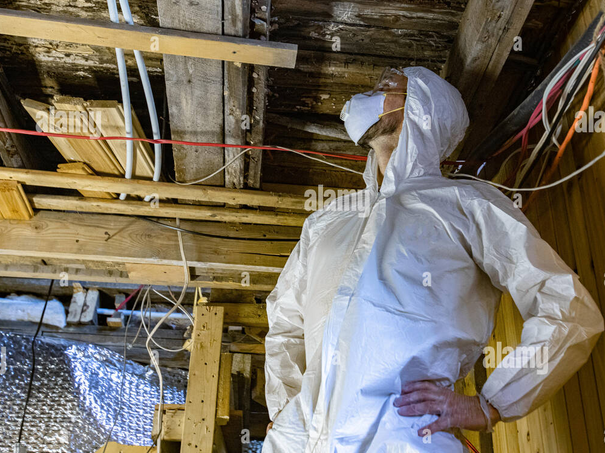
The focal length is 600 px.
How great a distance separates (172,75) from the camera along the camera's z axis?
190 centimetres

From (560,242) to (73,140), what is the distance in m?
1.73

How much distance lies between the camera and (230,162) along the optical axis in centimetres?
237

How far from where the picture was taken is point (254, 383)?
421 cm

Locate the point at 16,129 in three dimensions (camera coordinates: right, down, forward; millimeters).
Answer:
(-1057, -360, 2292)

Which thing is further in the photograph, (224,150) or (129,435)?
(129,435)

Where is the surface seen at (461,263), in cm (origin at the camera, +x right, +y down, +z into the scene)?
(42, 10, 155)

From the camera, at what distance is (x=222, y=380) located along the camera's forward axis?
3.07 m

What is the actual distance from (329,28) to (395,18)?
232 millimetres

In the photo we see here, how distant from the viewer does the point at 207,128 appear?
85.1 inches

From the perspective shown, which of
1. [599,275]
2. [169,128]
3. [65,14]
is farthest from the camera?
[169,128]

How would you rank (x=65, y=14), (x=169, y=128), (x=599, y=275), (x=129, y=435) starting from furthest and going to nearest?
(x=129, y=435) → (x=169, y=128) → (x=65, y=14) → (x=599, y=275)

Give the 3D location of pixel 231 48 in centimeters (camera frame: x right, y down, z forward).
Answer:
(-20, -50, 170)

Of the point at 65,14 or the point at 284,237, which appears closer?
the point at 65,14

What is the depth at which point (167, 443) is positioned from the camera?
2.99 m

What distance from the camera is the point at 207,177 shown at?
2.47m

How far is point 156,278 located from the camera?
3.06 meters

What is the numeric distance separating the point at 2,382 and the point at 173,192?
213 cm

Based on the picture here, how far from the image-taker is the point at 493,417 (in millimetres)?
1367

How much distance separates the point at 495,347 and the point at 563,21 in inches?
46.5

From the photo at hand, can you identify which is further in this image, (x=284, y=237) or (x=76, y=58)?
(x=284, y=237)

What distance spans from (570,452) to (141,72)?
1687mm

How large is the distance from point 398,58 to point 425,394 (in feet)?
4.34
